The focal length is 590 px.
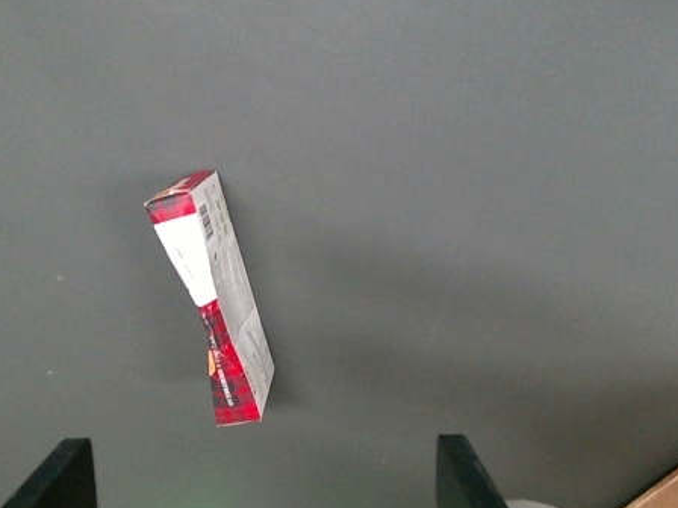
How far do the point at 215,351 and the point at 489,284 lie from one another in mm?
266

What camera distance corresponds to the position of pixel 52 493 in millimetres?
120

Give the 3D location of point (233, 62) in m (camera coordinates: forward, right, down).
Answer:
(0.522, -0.095, -0.172)

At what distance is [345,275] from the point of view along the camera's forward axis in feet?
1.889

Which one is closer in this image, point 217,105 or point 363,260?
point 217,105

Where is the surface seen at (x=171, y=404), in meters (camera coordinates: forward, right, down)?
(0.629, -0.182, 0.164)

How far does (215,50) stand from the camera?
0.520 metres

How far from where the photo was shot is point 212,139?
543 millimetres

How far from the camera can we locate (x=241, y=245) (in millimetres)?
572

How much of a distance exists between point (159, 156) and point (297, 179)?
0.439 feet

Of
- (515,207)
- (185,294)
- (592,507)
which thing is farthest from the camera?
(592,507)

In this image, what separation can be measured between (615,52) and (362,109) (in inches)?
8.52

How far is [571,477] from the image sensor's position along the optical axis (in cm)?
62.6

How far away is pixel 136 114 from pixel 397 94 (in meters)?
0.242

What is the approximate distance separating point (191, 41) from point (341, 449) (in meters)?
0.439

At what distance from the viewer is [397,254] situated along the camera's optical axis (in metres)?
0.567

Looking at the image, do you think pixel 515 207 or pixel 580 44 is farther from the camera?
pixel 515 207

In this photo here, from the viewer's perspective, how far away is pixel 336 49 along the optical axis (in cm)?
51.5

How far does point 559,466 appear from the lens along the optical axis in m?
0.623

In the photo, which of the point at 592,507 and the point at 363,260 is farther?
the point at 592,507

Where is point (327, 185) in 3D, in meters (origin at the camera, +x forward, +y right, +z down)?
(0.550, -0.011, -0.064)

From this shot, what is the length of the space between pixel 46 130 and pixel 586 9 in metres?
0.497

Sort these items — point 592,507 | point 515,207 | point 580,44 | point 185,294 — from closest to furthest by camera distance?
1. point 580,44
2. point 515,207
3. point 185,294
4. point 592,507
